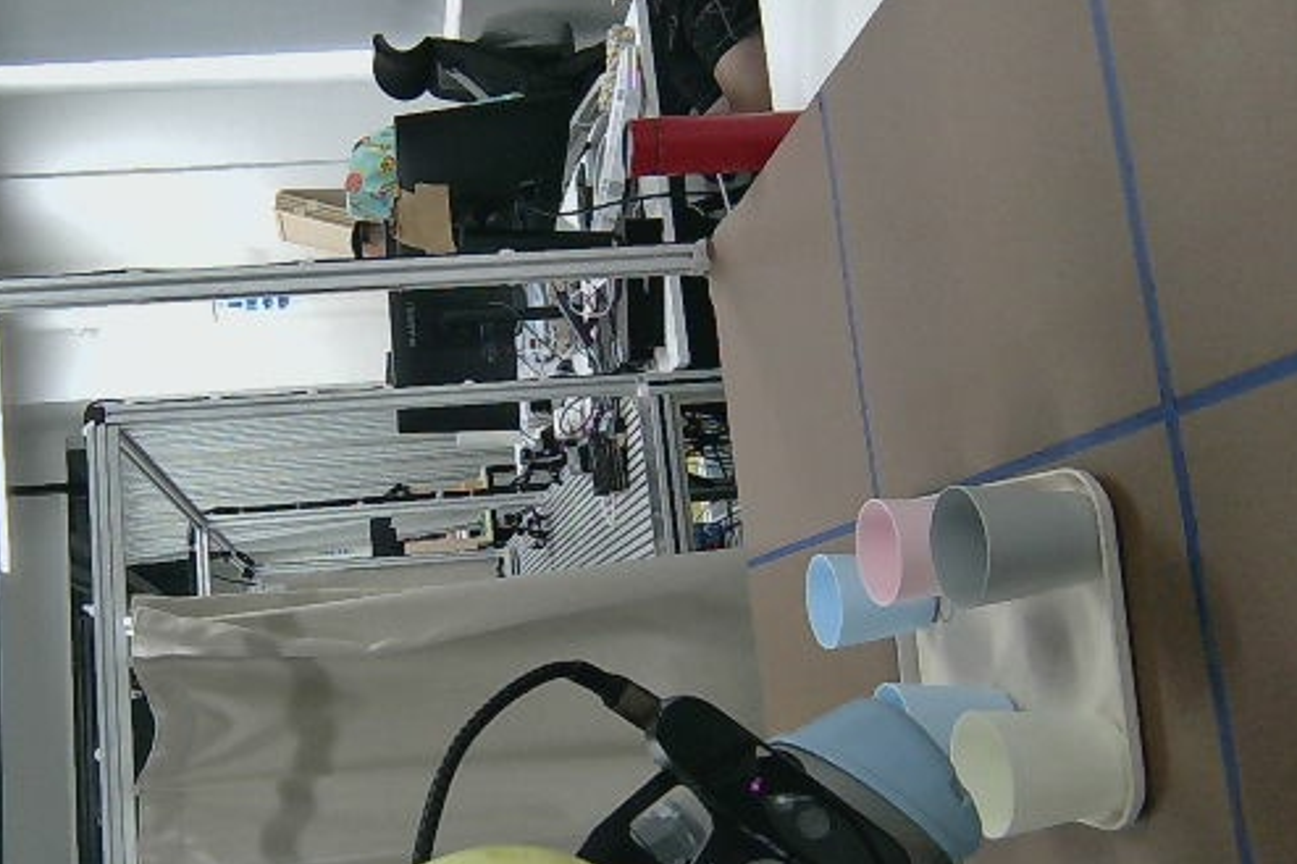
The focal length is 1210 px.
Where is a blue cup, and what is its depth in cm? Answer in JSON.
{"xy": [844, 618], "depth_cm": 93.1}
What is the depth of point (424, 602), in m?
1.970
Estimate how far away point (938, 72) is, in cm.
89.1
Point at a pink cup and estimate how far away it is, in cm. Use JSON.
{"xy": [891, 539], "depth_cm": 84.4}
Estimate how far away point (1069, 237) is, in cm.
74.5
